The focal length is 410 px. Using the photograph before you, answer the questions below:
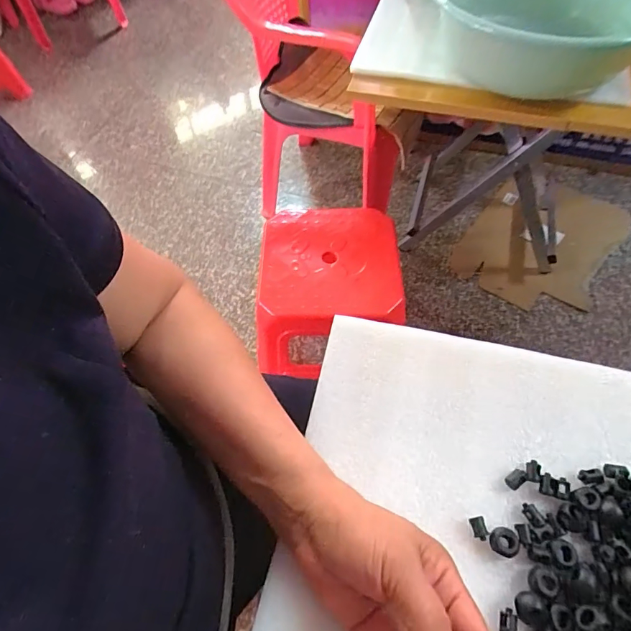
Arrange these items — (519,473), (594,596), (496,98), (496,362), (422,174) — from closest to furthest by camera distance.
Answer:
(594,596)
(519,473)
(496,362)
(496,98)
(422,174)

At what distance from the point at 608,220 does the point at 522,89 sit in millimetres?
756

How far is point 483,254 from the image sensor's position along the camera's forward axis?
1.113 metres

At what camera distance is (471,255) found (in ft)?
3.637

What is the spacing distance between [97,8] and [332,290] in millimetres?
2297

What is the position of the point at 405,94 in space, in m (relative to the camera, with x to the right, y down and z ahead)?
(0.135, -0.331, 0.617)

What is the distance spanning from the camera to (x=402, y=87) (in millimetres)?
615

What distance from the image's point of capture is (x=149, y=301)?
332mm

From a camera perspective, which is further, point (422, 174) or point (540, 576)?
point (422, 174)

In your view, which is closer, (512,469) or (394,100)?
(512,469)

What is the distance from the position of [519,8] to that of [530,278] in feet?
1.898

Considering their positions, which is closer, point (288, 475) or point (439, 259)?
point (288, 475)

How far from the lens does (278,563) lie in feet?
0.899

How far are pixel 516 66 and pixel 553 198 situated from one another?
0.715 metres

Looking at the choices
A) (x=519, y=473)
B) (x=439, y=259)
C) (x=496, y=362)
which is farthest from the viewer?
(x=439, y=259)

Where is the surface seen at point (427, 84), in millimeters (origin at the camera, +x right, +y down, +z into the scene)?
(166, -343, 612)

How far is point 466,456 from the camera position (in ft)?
1.018

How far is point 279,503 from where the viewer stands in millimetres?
270

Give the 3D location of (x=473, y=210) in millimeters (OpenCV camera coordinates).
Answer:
(463, -307, 1208)

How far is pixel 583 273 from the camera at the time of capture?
3.486 feet

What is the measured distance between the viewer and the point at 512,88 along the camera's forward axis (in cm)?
64.5

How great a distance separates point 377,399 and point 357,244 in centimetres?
46.7

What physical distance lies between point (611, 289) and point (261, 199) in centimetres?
96.6
